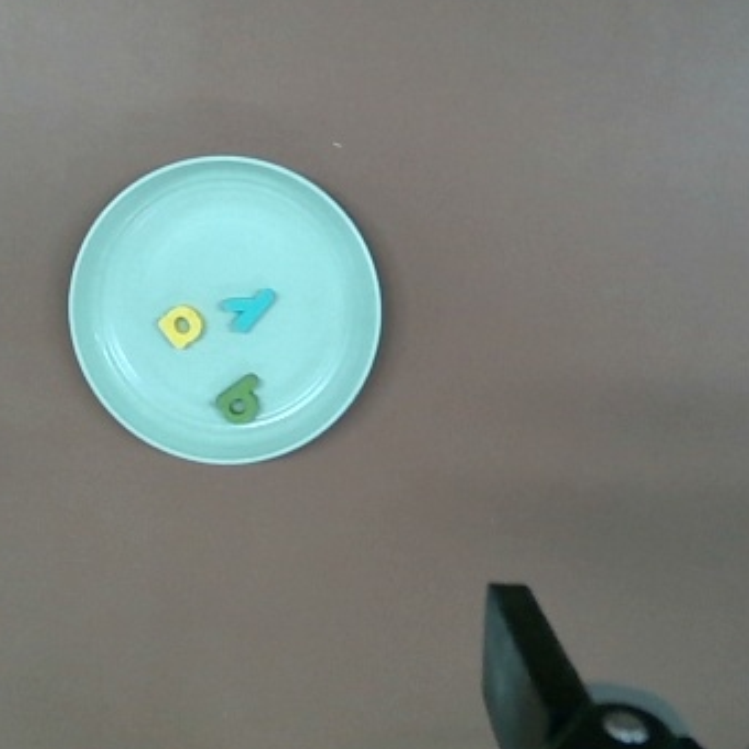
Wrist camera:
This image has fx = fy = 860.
| sideways and up-down fingertip shift to the blue plate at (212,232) | 4.1cm to the left, 5.3cm up |
